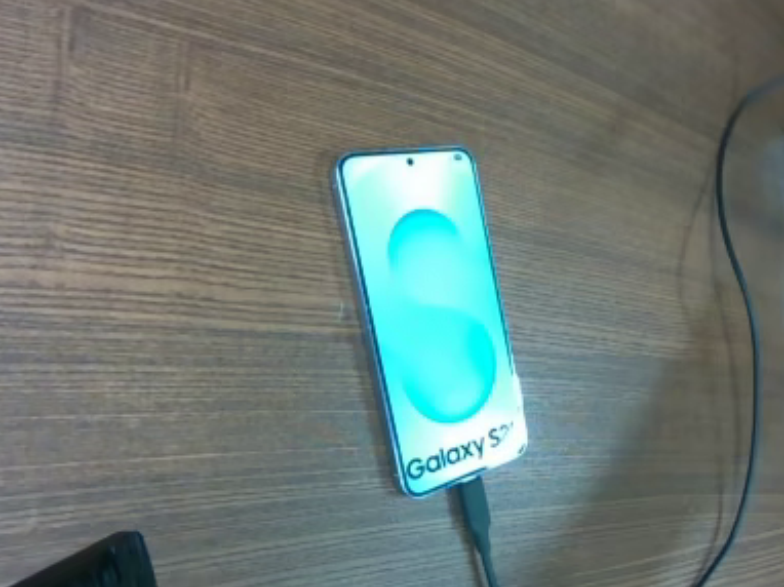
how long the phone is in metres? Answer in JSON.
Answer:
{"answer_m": 0.146}
